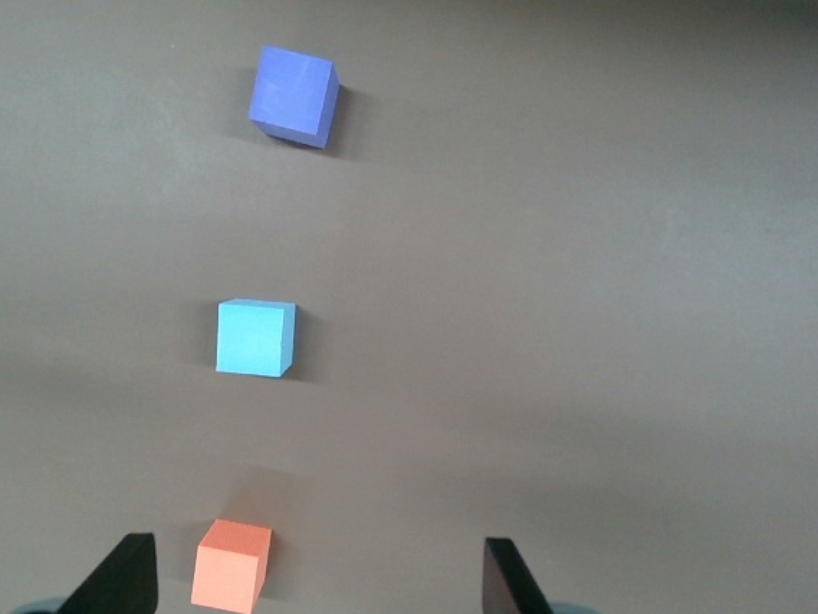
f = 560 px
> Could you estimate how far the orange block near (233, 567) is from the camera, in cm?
Looks like 53.4cm.
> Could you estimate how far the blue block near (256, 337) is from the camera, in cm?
Looks like 48.7cm.
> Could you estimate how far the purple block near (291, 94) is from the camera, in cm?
Looks like 45.6cm.
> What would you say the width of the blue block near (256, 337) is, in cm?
Around 6.9cm, I'd say.
